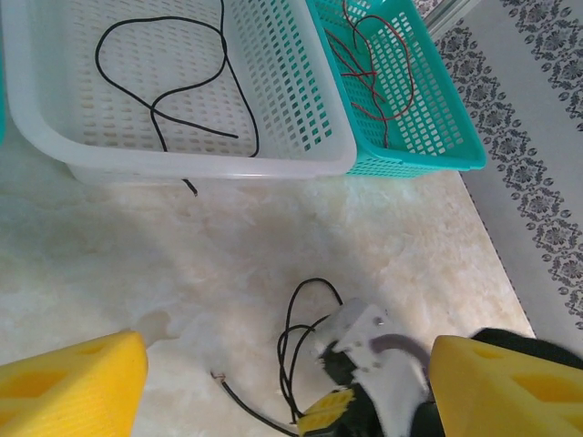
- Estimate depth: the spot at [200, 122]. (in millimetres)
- About 379mm.
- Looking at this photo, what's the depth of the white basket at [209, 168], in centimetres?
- About 24.3cm.
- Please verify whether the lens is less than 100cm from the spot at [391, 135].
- Yes.
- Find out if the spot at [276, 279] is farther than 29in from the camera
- No.
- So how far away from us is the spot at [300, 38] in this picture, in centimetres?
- About 38.2cm.
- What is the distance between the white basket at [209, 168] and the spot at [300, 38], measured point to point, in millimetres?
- About 222mm.
